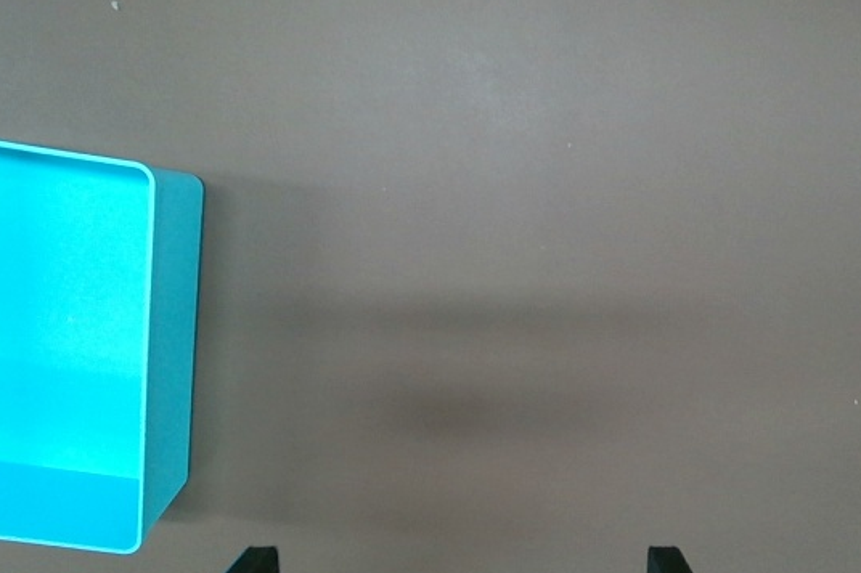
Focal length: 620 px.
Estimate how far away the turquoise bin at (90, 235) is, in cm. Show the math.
Physical size: about 33.4 cm
Edges: (76, 546), (94, 156)
Apparent size = sqrt((94 - 76)^2 + (546 - 156)^2) = 390 px
Distance from the camera = focal length * physical size / apparent size = 620 * 33.4 / 390 = 53.1 cm
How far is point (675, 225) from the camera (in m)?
0.561
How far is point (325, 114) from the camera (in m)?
0.534
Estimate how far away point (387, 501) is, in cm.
61.8
